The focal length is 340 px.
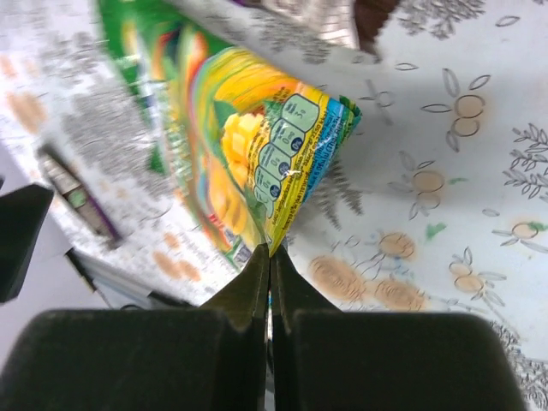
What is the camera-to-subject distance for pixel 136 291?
484mm

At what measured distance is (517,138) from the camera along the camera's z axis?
0.399ft

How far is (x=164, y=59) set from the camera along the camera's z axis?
14.8 cm

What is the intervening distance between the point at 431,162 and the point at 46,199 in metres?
0.23

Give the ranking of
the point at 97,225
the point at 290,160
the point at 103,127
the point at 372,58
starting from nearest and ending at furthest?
the point at 290,160
the point at 372,58
the point at 103,127
the point at 97,225

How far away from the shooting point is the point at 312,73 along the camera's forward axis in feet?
0.49

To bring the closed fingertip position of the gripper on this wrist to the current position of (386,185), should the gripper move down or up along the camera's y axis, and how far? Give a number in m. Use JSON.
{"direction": "up", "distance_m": 0.031}

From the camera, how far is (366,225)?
0.601 ft

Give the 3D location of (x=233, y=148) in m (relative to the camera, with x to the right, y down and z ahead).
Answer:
(-0.014, -0.021, 0.119)

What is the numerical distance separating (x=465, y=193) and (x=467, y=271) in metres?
0.04

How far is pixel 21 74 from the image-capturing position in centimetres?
30.2

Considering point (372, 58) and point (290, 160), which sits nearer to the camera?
point (290, 160)

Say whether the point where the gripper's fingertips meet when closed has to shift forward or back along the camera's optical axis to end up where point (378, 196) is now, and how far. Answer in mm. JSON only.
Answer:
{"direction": "forward", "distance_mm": 20}

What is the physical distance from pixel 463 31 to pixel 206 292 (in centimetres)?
31.0

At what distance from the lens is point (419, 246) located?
0.17 m

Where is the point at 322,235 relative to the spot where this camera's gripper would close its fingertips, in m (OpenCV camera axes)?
(0.031, -0.003, 0.057)

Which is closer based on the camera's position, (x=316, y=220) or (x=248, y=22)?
(x=248, y=22)

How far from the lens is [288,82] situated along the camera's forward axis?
0.11 metres

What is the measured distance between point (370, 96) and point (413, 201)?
0.177 ft

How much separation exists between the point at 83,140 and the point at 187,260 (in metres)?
0.15

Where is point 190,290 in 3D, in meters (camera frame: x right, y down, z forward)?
(-0.092, 0.090, 0.371)

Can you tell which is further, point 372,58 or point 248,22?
point 248,22

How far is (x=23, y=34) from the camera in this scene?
26.2 centimetres

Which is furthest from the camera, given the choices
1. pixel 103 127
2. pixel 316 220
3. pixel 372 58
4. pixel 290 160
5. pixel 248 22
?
pixel 103 127

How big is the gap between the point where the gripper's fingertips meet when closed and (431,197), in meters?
0.08

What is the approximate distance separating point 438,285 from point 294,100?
5.30 inches

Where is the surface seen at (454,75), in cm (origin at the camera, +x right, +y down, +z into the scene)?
(6.6, -4.9, 12.1)
